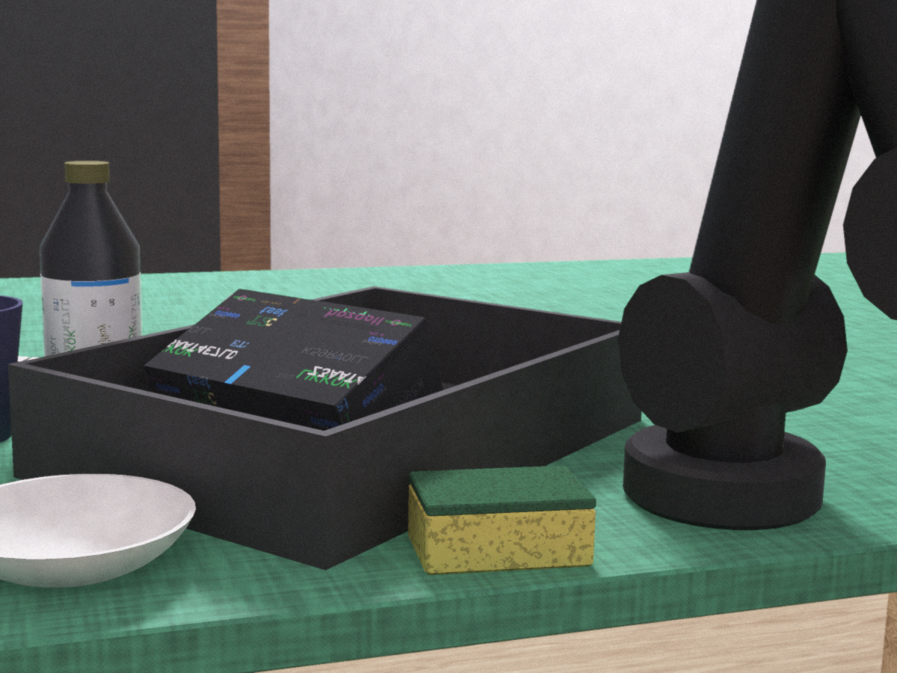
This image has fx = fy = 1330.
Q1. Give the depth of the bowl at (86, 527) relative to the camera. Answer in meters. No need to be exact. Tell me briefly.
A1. Looks like 0.76 metres.

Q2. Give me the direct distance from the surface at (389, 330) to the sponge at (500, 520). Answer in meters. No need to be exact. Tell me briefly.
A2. Close to 0.19 metres.

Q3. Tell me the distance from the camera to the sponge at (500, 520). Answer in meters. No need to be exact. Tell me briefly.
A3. The depth is 0.71 metres.

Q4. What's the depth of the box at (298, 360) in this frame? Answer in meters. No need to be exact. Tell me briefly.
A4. The depth is 0.85 metres.

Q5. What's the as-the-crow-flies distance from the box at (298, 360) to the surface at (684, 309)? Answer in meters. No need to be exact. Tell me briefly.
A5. About 0.25 metres, straight-line.

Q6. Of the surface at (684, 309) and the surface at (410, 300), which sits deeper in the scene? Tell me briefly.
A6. The more distant is the surface at (410, 300).

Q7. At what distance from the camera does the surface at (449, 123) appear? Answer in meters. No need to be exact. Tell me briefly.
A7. 4.44 metres, roughly.

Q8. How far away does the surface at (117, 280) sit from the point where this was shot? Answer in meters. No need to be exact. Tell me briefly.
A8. Roughly 0.92 metres.

